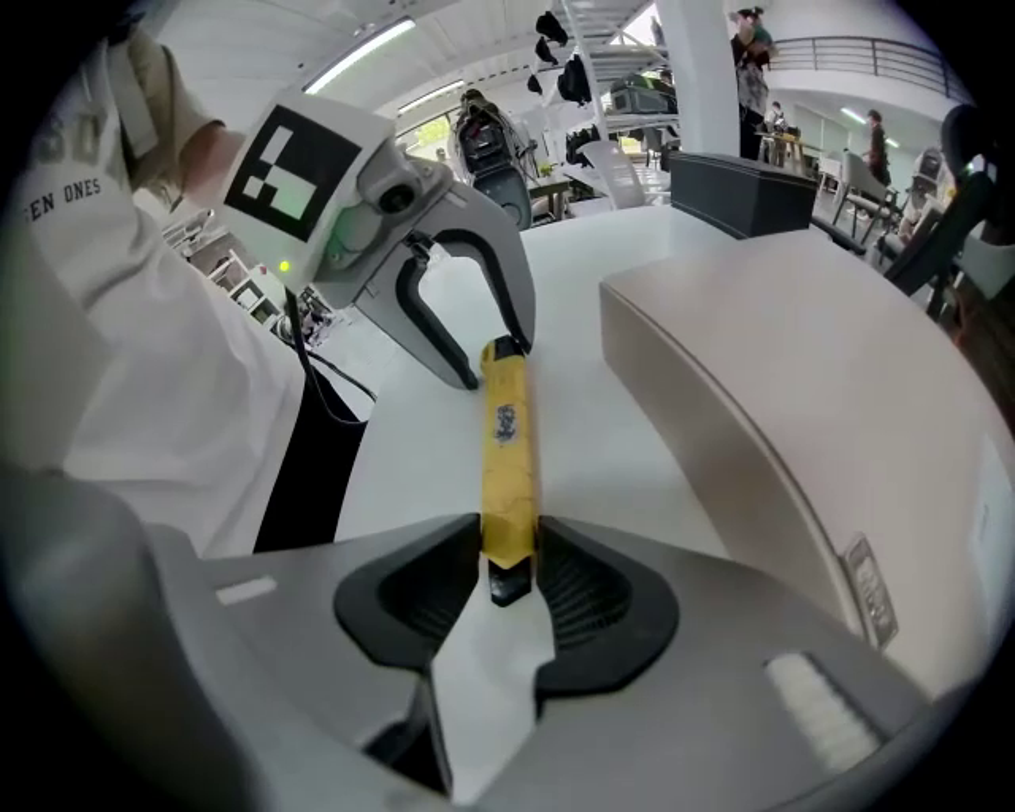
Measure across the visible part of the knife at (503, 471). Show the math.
Real size ≈ 2.7 cm
Edge pixels: (482, 471), (535, 471)
Size in the image = 535 - 482 = 53 px
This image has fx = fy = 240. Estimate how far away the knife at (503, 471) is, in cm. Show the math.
Depth = focal length × real size / size in the image = 240 × 2.7 / 53 = 12.2 cm
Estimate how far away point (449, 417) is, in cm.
17.6
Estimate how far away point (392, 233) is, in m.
0.108
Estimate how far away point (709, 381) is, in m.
0.071
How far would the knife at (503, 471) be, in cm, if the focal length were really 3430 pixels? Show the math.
Depth = focal length × real size / size in the image = 3430 × 2.7 / 53 = 174.7 cm
